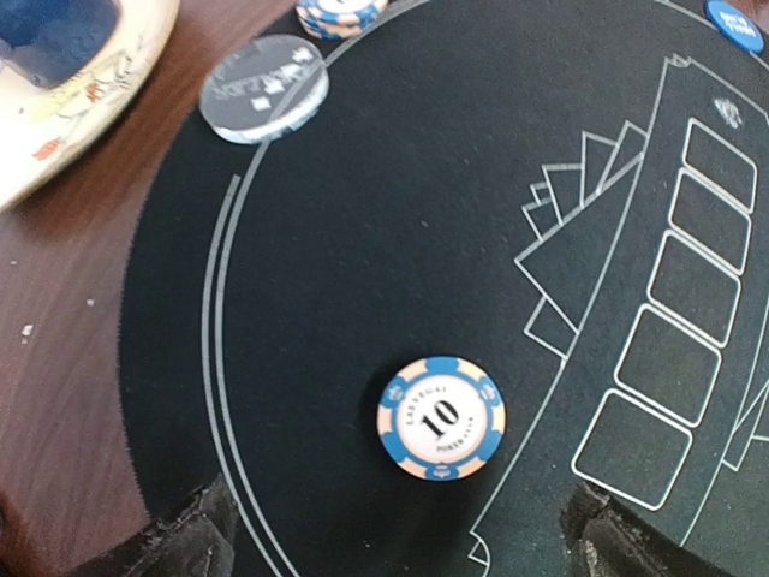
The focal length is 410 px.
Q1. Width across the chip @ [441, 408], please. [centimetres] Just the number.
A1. 4.0

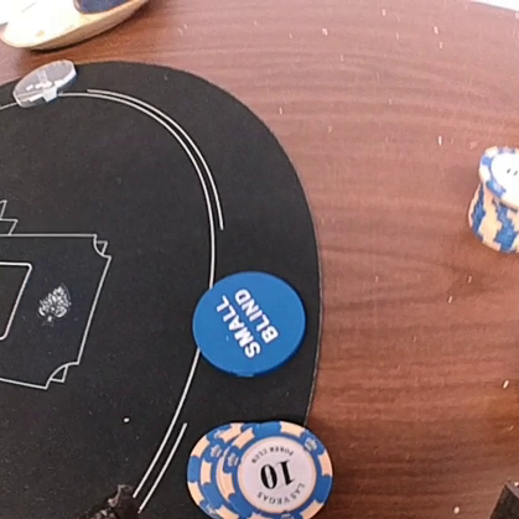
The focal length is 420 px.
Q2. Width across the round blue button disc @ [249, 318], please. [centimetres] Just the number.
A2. 4.9

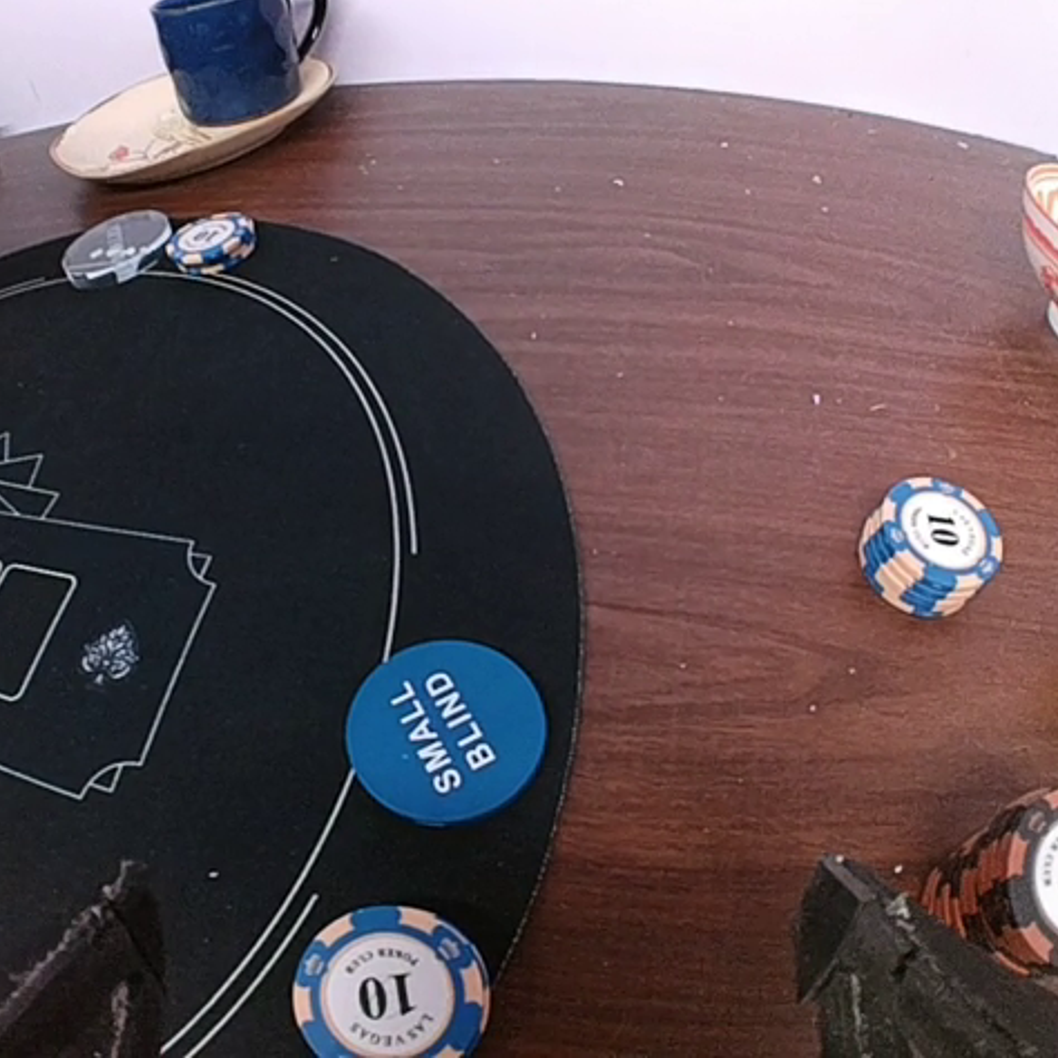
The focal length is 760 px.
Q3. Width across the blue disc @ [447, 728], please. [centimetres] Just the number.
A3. 4.8

